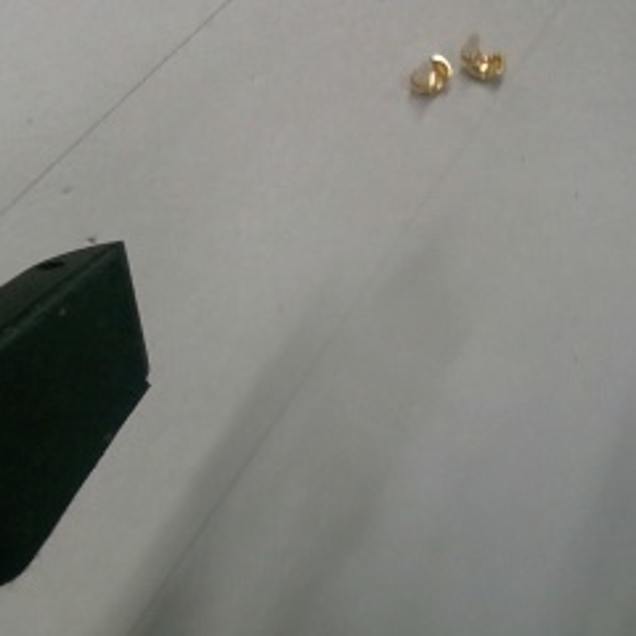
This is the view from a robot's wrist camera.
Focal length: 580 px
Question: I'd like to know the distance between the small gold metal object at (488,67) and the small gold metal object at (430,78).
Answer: The 3D distance between the small gold metal object at (488,67) and the small gold metal object at (430,78) comes to 2.1 centimeters.

